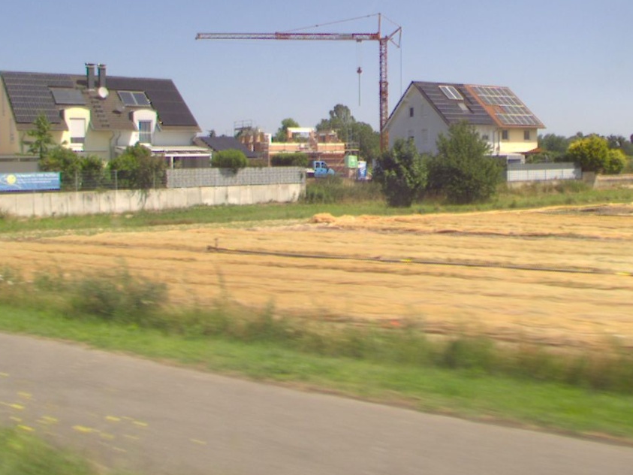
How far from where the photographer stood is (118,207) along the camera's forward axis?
48781 mm

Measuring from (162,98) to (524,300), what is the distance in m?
54.9

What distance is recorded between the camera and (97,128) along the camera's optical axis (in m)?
58.3

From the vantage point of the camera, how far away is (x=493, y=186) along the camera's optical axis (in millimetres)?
58701

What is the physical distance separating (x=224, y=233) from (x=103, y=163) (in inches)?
743

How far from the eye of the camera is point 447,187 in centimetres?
5889

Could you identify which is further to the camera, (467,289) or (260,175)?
(260,175)

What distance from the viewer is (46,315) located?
1034 centimetres

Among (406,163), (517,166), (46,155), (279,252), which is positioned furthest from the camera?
(517,166)

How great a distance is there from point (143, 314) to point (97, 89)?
186 feet

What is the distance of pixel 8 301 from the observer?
1143cm

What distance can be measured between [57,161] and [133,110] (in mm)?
16326

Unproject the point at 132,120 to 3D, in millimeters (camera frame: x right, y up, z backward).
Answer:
(-15055, 9294, -60659)

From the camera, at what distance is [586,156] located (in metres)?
73.0

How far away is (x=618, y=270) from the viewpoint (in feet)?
58.7

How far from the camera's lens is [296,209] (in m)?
51.6

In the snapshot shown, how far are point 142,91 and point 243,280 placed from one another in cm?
5251

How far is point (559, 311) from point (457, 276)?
501cm

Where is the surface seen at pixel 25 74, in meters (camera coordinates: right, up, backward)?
(-23.88, 12.93, -60.79)

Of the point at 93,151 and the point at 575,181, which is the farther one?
the point at 575,181

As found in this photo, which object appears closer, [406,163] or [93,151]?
[406,163]

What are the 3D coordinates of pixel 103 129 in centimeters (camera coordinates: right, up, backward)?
(-1679, 825, -5840)

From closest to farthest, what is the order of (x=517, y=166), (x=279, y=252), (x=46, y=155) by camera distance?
(x=279, y=252) → (x=46, y=155) → (x=517, y=166)
